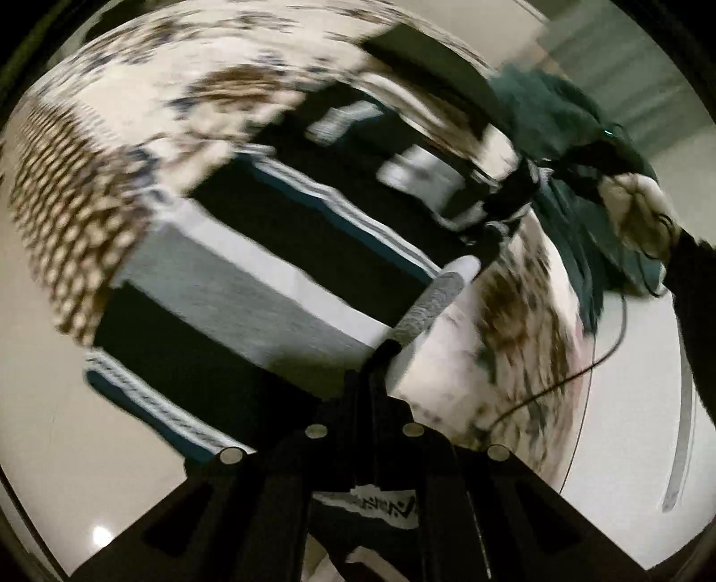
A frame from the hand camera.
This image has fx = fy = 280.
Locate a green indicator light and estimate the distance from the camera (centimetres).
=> I can't answer that: there isn't a green indicator light in the photo.
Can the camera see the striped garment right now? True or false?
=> True.
